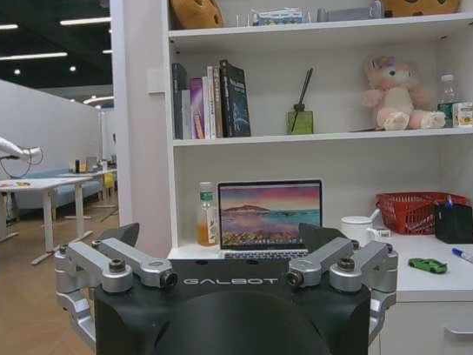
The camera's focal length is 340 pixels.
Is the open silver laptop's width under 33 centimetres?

Yes

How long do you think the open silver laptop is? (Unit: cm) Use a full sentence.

The maximum extent of the open silver laptop is roughly 30.0 centimetres.

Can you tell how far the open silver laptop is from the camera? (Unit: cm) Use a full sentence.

Relative to the camera, the open silver laptop sits at a depth of 99.8 centimetres.

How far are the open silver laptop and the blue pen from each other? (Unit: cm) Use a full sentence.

The real-world distance between the open silver laptop and the blue pen is approximately 52.0 centimetres.

